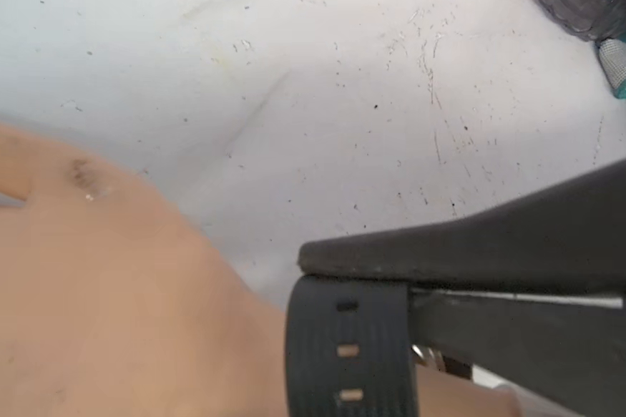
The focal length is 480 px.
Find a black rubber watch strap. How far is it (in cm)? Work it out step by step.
Pixel: (348, 360)
Endpoints: (288, 402), (415, 392)
Size in pixels = sqrt((415 - 288)**2 + (402 - 392)**2) = 127 px
Actual size ~ 2.2 cm
Depth = focal length * actual size / size in pixels = 480 * 2.2 / 127 = 8.3 cm
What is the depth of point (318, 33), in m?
0.248
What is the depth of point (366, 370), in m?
0.082
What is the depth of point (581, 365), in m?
0.071
